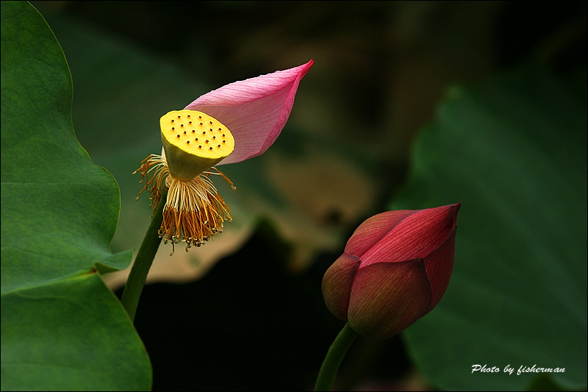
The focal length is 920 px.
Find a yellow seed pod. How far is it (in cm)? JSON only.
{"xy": [193, 142], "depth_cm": 43.7}
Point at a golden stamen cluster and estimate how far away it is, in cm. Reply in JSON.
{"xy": [184, 203], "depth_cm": 45.4}
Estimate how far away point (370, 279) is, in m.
0.460
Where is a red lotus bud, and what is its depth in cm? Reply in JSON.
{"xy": [393, 271], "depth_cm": 45.4}
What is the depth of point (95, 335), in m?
0.427
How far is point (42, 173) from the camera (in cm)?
46.3
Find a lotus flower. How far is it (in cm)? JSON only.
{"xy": [212, 147], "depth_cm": 43.9}
